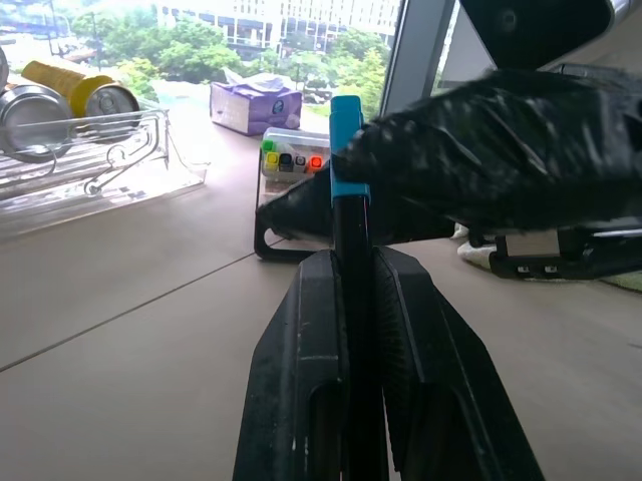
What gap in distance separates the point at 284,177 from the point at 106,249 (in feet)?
0.520

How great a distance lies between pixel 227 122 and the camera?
61.5 cm

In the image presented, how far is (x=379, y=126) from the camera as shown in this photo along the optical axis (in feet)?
0.306

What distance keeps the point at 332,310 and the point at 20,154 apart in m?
0.321

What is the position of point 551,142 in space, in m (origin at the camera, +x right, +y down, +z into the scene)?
(0.048, -0.021, 0.082)

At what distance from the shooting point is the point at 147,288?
27.9 cm

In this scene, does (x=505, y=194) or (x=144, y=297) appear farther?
(x=144, y=297)

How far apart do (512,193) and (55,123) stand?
0.330 m

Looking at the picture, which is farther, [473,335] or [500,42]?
[500,42]

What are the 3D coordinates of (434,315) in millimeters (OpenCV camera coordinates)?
(19, 12, 68)

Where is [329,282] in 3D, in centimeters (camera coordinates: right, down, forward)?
(0.1, 0.8, 7.9)

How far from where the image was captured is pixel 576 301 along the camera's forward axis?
13.32 inches

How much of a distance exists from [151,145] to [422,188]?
0.336 meters

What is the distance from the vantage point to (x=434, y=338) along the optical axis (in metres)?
0.064

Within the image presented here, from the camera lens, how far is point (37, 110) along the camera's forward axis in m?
0.280

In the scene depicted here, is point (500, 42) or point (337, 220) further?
point (500, 42)

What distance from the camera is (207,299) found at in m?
0.279

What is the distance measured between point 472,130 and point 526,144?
1.1 cm

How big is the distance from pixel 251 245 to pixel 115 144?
144mm

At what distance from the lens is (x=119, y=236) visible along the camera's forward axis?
0.333m

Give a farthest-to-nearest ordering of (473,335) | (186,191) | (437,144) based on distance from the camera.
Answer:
1. (186,191)
2. (437,144)
3. (473,335)

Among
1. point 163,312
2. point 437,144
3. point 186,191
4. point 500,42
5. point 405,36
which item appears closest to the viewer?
point 437,144

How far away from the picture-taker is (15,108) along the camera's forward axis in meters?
0.268
